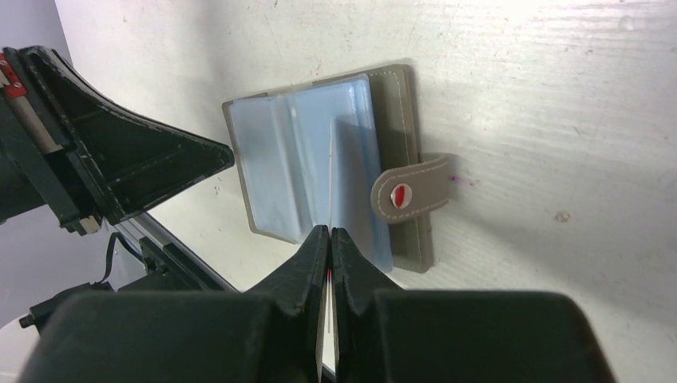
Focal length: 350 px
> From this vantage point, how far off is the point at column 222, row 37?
approx. 240 millimetres
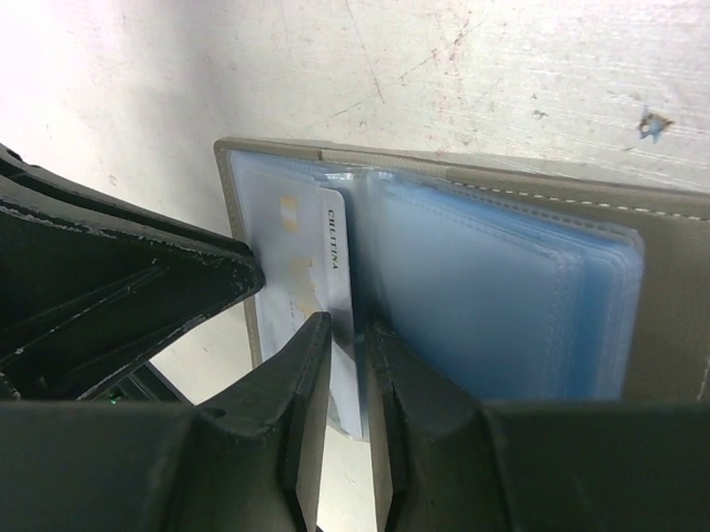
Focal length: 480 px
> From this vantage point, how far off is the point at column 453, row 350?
approx. 121 millimetres
